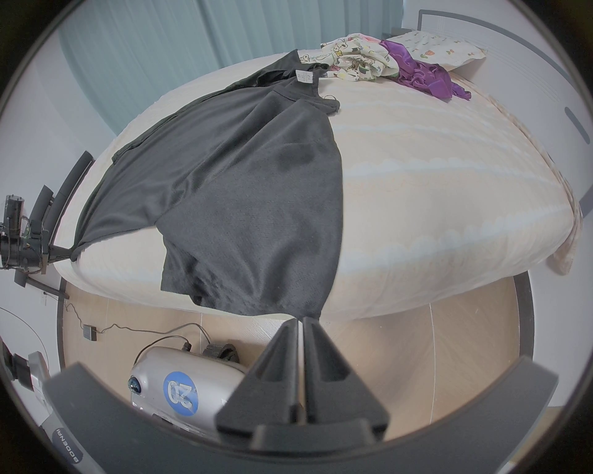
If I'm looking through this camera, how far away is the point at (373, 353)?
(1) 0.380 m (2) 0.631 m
(1)
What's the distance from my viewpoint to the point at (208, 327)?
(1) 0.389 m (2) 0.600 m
(1)
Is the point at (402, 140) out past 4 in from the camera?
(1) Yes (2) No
(1)
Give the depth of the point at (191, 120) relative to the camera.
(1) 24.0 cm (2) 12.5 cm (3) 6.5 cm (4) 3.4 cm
(1)
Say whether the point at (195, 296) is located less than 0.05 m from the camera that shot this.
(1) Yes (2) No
(2)
